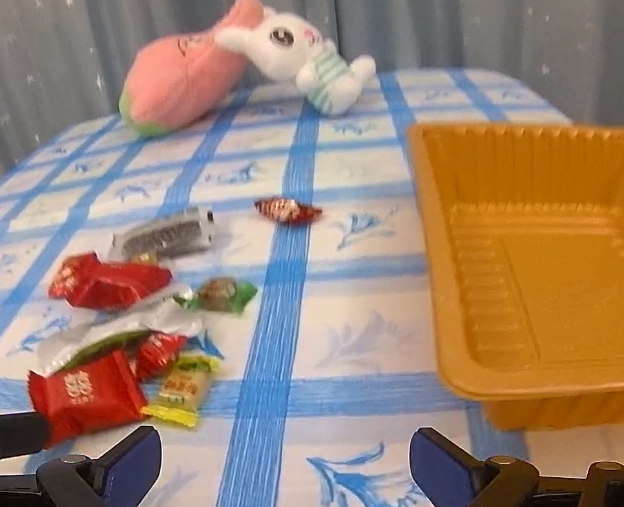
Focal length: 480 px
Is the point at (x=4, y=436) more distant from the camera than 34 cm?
No.
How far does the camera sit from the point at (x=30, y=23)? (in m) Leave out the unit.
0.737
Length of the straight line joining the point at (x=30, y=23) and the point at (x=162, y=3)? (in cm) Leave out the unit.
26.5
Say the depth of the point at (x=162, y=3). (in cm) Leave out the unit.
76.1
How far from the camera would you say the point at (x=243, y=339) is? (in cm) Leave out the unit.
28.0
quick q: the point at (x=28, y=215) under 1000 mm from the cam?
Yes.
